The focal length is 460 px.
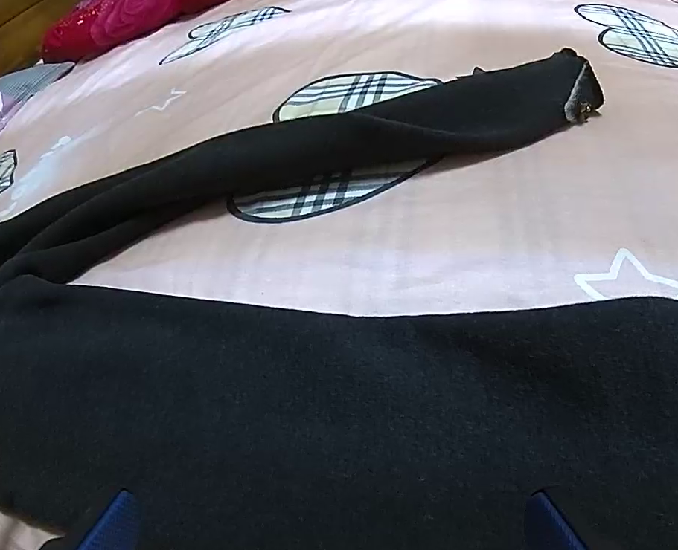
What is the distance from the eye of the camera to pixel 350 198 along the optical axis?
10.89 inches

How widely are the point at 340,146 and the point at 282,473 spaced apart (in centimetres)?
19.0

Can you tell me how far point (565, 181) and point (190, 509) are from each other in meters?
0.263

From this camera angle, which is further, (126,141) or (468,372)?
(126,141)

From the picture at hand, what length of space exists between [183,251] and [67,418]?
0.126 meters

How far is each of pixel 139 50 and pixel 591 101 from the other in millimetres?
742

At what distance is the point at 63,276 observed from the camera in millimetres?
285

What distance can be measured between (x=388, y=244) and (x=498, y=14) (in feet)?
1.384

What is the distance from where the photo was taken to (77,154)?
46.2 centimetres

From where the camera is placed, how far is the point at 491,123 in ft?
0.877

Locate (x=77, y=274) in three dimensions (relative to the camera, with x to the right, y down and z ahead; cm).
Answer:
(-18.7, -0.7, 29.1)

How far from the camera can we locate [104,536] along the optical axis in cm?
7.7

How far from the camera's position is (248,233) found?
0.898 ft

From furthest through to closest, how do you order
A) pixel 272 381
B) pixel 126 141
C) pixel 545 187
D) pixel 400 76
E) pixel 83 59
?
pixel 83 59, pixel 126 141, pixel 400 76, pixel 545 187, pixel 272 381

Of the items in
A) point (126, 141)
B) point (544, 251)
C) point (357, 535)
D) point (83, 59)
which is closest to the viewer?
point (357, 535)

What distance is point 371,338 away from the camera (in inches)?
7.25

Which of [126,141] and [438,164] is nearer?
[438,164]

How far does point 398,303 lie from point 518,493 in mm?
105

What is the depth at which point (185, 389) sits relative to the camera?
0.188 metres

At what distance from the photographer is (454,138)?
0.263 metres

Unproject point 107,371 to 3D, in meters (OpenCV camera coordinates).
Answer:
(-0.117, 0.045, 0.205)

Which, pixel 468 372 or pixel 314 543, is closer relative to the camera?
pixel 314 543

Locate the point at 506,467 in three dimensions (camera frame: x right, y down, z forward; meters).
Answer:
(0.057, 0.062, 0.136)
